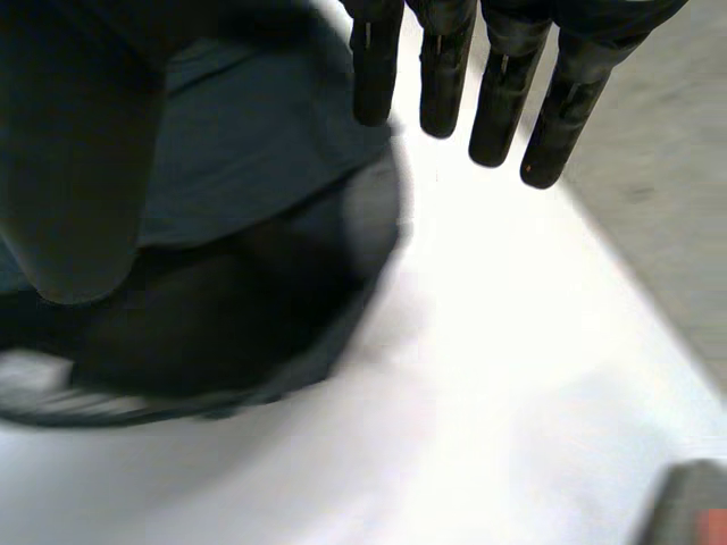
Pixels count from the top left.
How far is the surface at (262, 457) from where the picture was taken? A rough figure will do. Roughly 23 cm from the viewpoint.
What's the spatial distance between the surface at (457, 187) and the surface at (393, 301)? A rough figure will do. Roughly 19 cm.
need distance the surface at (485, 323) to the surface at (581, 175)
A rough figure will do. About 40 cm apart.
